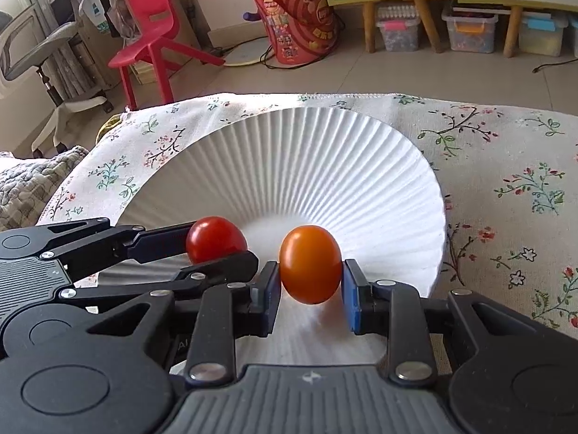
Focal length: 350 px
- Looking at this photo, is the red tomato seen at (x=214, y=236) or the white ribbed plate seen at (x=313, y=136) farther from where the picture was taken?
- The white ribbed plate is the more distant one.
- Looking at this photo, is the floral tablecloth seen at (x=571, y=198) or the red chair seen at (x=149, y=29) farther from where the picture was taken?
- The red chair is the more distant one.
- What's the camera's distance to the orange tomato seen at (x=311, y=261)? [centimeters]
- It's roughly 13.5 cm from the lens.
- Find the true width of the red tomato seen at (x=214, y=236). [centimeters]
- 3.2 cm wide.
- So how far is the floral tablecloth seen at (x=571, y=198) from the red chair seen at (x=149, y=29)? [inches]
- The distance is about 59.5 in.
